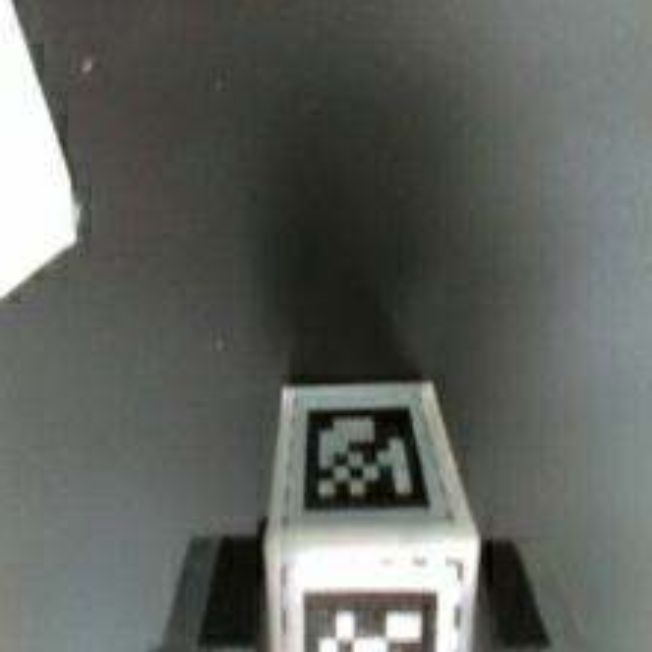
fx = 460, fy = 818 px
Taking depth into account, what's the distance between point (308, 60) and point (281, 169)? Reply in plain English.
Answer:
It comes to 1.2 centimetres.
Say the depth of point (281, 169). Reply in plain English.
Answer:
8.9 centimetres, roughly.
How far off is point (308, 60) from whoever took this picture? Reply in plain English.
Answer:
Around 8.5 centimetres.
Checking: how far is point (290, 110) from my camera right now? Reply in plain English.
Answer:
Estimated at 8.7 centimetres.
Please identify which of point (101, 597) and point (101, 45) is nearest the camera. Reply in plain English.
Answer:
Looks like point (101, 45).
